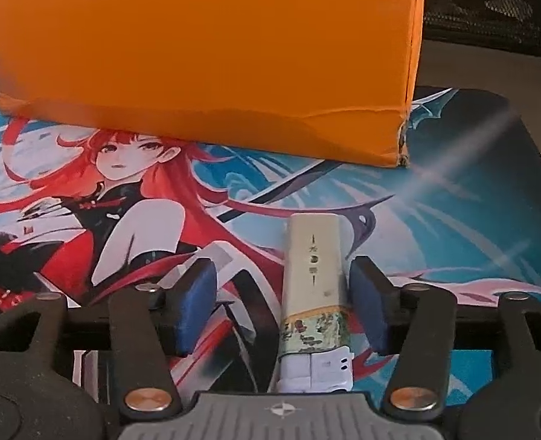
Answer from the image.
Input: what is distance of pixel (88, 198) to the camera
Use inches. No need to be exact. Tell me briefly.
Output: The distance from the camera to pixel (88, 198) is 9 in.
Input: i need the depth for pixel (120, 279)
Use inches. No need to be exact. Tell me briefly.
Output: The z-distance from the camera to pixel (120, 279) is 7 in.
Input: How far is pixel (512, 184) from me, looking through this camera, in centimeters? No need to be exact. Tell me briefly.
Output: The range from the camera to pixel (512, 184) is 21 cm.
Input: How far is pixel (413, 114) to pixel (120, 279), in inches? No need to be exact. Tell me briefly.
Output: As the crow flies, pixel (413, 114) to pixel (120, 279) is 8 in.
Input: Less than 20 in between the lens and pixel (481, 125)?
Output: yes
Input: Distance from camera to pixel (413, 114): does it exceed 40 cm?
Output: no
